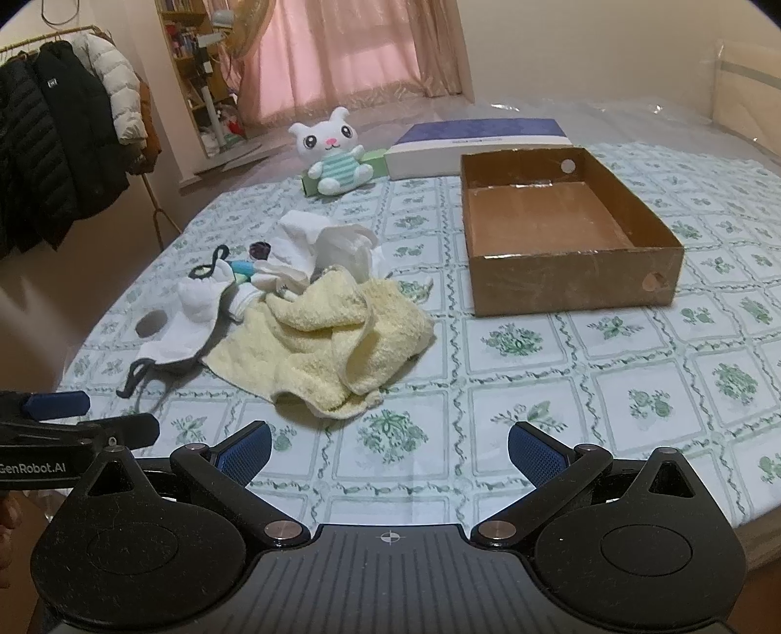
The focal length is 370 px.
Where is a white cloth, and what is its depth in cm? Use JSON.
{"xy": [305, 241], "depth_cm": 38.3}
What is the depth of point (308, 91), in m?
1.838
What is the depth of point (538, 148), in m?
0.502
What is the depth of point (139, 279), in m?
0.582
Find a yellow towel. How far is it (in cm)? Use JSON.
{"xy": [329, 346], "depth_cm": 29.4}
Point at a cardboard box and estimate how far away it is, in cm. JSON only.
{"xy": [557, 234], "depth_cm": 41.4}
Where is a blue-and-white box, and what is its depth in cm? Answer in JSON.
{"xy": [432, 148], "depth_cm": 60.7}
